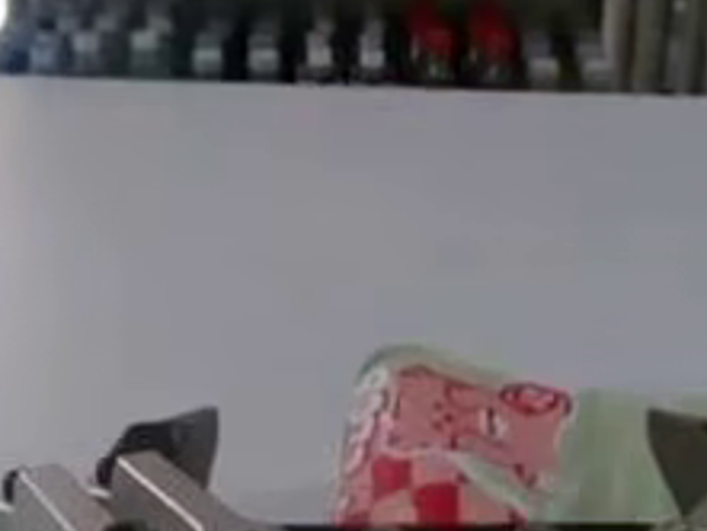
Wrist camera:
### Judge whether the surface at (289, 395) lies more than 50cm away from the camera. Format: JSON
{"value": false}

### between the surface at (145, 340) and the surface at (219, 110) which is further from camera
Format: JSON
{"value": "surface at (219, 110)"}

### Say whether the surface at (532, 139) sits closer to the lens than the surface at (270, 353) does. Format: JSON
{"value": false}

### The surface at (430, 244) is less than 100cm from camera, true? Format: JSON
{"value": true}

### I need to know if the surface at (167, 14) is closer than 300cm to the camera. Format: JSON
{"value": true}

